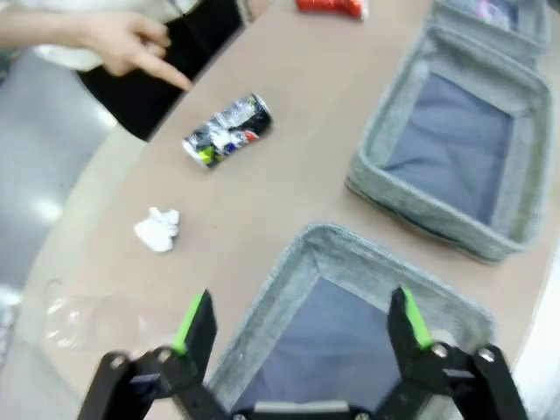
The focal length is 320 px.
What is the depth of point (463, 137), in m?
0.38
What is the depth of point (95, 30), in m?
0.29
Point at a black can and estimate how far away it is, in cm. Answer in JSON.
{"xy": [228, 131], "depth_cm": 39.1}
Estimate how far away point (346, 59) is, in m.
0.45
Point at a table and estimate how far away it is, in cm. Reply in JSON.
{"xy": [289, 176], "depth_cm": 39.9}
